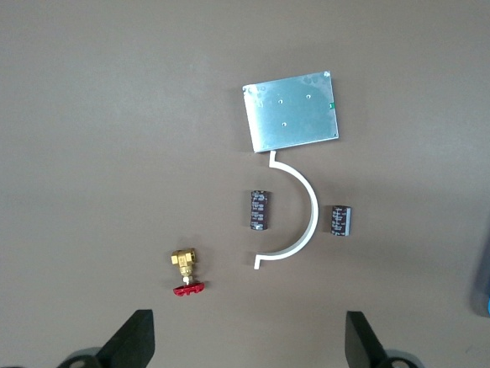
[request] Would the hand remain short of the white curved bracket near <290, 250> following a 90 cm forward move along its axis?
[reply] No.
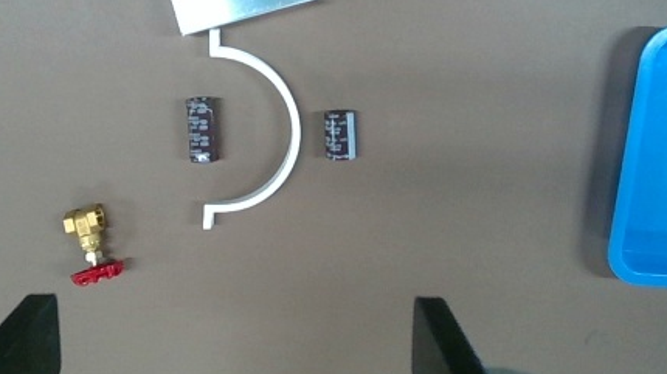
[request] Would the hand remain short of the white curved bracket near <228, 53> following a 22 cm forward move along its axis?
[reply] Yes.
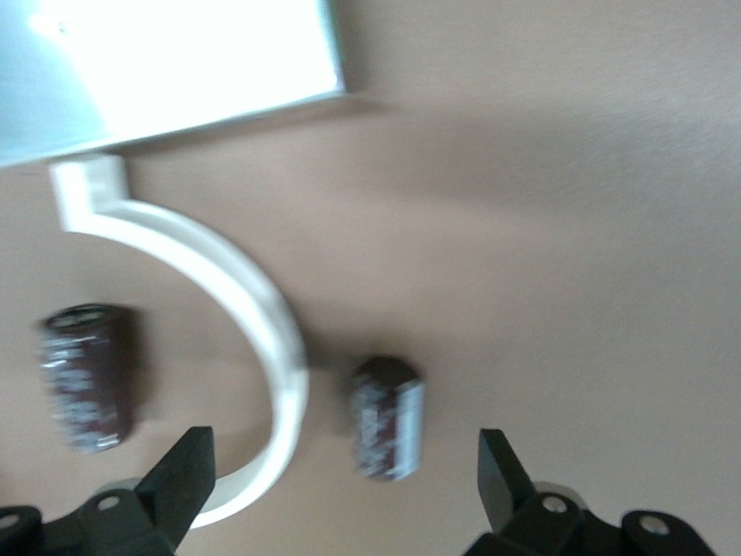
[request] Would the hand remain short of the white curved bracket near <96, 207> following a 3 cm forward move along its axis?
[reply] No.
